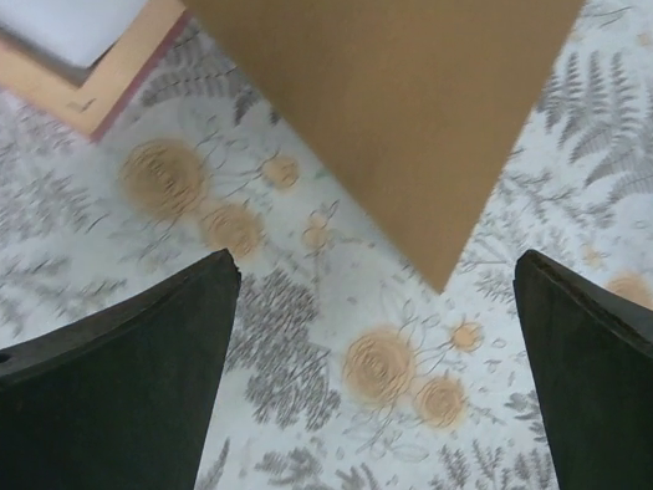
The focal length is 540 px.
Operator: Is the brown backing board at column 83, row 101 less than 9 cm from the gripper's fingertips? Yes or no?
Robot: No.
